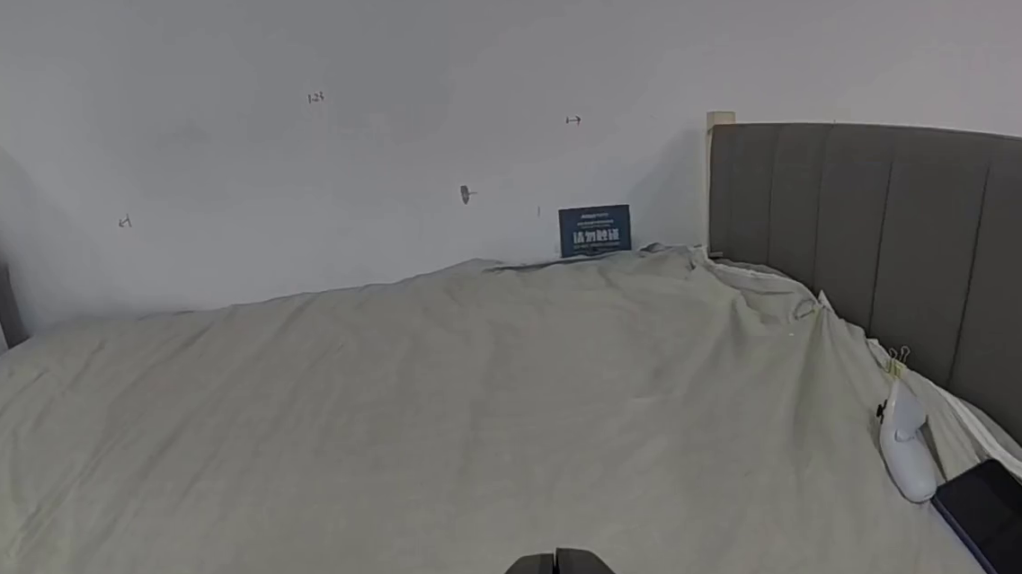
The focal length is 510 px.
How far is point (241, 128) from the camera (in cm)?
102.4
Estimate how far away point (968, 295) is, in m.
0.420
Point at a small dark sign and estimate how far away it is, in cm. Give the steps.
Position in the image: (584, 231)
Edge pixels: (560, 233), (630, 228)
Apparent span = √((630 − 560)² + (233 − 228)²) = 70 px
True span ≈ 17.7 cm
Depth = focal length × true span / apparent span = 510 × 17.7 / 70 = 129.0 cm
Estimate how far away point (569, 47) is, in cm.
107.8
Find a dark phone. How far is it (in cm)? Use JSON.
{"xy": [986, 490], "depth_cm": 32.9}
